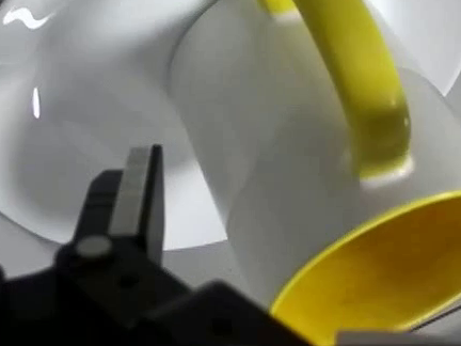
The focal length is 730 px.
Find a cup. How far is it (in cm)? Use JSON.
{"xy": [367, 203], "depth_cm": 18.4}
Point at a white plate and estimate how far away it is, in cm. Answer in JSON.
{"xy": [64, 101], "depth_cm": 25.2}
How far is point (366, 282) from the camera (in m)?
0.24
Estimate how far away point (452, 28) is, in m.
0.27
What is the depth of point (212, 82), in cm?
23.2
